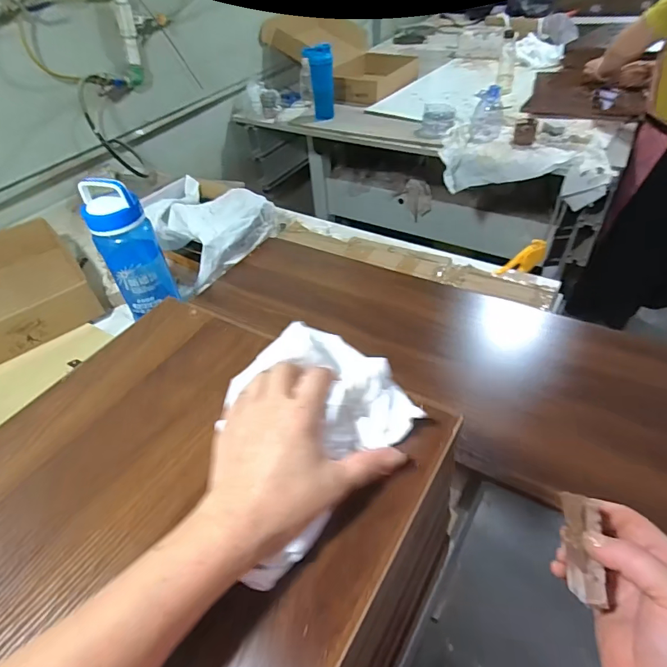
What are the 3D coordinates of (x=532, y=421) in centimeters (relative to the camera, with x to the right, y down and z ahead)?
(32.8, 14.6, 72.5)

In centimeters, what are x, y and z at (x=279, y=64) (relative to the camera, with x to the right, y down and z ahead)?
(-22.5, -111.4, 182.3)

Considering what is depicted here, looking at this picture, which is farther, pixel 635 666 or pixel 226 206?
pixel 226 206

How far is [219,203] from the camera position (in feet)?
3.337

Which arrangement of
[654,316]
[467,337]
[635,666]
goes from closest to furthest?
[635,666]
[467,337]
[654,316]

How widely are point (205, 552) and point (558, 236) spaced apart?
155.4 cm

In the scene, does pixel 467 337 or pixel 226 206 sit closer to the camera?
pixel 467 337

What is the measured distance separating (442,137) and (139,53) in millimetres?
957

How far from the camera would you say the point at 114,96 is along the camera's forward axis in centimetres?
131.2

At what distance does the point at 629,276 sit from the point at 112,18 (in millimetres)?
1844

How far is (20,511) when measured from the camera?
1.104 feet

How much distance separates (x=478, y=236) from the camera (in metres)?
1.829

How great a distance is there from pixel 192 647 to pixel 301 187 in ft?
7.020

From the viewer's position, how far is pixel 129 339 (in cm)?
46.3

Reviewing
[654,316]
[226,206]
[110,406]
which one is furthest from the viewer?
[654,316]

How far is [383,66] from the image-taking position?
187.8 centimetres

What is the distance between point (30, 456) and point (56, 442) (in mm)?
21

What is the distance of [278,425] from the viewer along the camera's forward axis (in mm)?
298

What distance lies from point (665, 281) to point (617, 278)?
0.512 feet

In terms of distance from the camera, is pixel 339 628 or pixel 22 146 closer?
pixel 339 628

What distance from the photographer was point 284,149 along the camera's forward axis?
6.364 ft

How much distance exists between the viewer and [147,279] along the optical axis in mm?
809

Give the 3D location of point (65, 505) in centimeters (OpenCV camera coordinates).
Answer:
(-20.5, 13.1, 33.6)
